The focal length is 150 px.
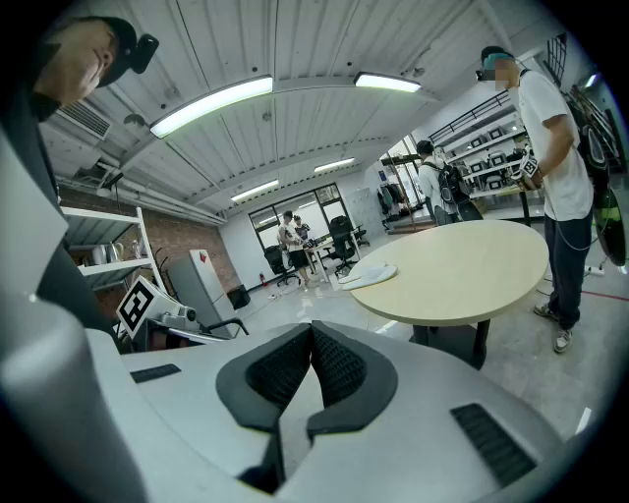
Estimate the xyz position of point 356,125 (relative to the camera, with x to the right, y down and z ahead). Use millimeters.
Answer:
(1032, -2794, 2704)

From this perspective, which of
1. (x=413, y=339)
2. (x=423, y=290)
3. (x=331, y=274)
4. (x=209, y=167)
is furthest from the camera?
(x=331, y=274)

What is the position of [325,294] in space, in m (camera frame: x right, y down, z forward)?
(0.275, 0.827, 2.616)

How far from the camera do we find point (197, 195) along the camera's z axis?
9.303 ft

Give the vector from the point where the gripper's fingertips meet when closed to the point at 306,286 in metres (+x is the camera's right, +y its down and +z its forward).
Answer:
(-0.099, 0.834, 3.318)

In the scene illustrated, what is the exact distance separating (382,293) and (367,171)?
247.17 inches

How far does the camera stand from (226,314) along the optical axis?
2.173 metres

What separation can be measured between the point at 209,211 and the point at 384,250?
492.2cm

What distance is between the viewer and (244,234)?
4764mm

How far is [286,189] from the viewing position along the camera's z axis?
16.090ft

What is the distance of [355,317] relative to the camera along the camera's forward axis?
1633 mm

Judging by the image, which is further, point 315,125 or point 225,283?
point 225,283

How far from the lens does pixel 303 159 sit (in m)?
3.297

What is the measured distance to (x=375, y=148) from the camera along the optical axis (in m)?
4.089

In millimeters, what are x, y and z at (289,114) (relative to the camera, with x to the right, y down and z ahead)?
(-335, -2130, 1863)

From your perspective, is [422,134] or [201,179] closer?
[201,179]

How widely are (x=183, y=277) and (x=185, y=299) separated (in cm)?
35.1

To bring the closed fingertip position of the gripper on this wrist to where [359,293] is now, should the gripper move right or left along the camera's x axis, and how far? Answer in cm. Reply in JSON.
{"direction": "right", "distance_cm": 21.6}

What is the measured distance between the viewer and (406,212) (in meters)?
5.373

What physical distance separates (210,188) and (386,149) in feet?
17.760

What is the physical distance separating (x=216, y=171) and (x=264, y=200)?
2.337 m

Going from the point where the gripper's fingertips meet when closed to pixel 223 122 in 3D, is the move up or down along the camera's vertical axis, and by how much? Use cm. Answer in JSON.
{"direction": "up", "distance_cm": 178.4}

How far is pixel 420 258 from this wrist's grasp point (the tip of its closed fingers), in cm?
77.6

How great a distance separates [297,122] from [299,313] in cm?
326.6

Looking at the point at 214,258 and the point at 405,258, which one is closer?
the point at 405,258

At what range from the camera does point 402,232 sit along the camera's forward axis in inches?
170.67

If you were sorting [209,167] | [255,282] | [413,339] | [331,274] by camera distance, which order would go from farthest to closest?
[255,282] → [331,274] → [209,167] → [413,339]
